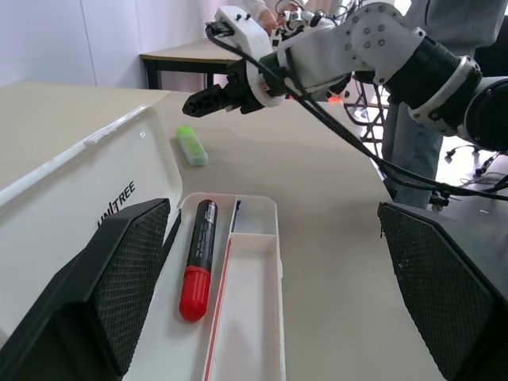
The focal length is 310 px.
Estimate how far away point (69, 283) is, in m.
0.059
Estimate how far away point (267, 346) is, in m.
0.178
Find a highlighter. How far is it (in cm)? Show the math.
Pixel: (190, 146)
Opposite edges: (181, 151), (199, 142)
Size in pixels = √((199 − 181)² + (151 − 142)²) = 20 px
True size ≈ 2.6 cm
Distance = focal length × true size / size in pixels = 310 × 2.6 / 20 = 40.3 cm
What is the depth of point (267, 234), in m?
0.266
